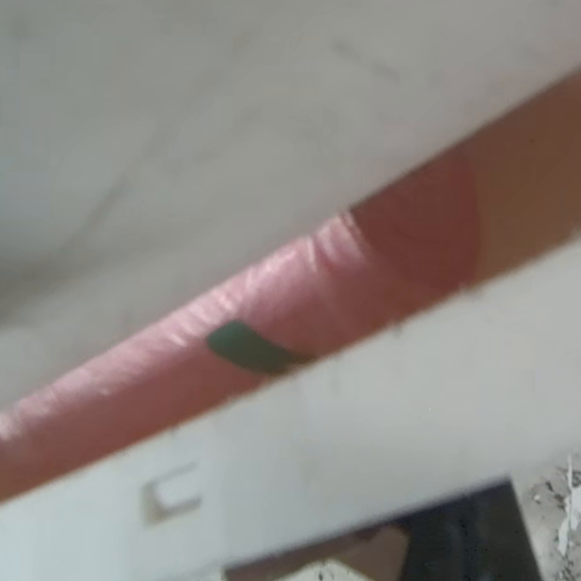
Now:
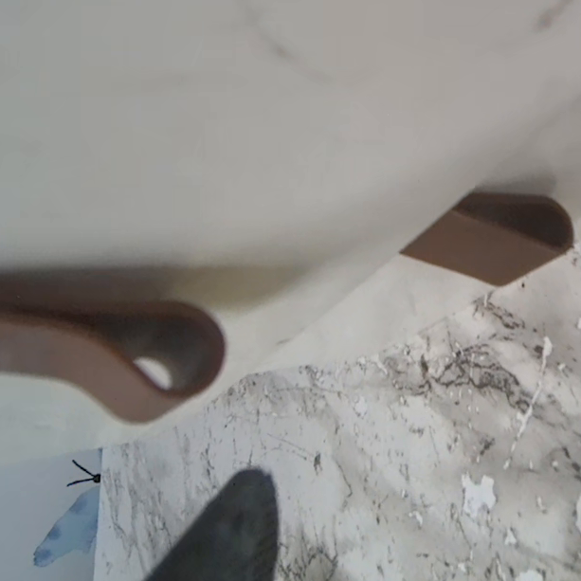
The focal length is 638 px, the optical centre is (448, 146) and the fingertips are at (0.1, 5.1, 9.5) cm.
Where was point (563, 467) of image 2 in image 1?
[545, 500]
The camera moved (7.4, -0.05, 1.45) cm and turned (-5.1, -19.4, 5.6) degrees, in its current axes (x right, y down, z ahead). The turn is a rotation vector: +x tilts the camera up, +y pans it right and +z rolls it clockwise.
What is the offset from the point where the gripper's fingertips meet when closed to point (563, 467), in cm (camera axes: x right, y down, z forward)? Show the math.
In image 1: (545, 500)
Lens distortion: small
Without the rotation = (545, 500) rotated by (5.1, 19.4, -5.6) degrees = (813, 445)
Parallax in x = 813 - 563 = 250 px
Pixels from centre = 813 - 448 = 365 px
Depth = (focal length · move right - pixels from centre · move ahead) / parallax = (638 · 7.4 - 365 · 1.45) / 250 = (4721.2 - 529.25) / 250 = 4191.95 / 250 = 16.8 cm
Right of the camera ≈ 3.0 cm
Down from the camera ≈ 7.9 cm
Offset = (right, down, depth) - fingertips = (3.0, 7.9, 16.8) - (0.1, 5.1, 9.5) = (2.9, 2.8, 7.3) cm
Would the fingertips close on that exact spot? no
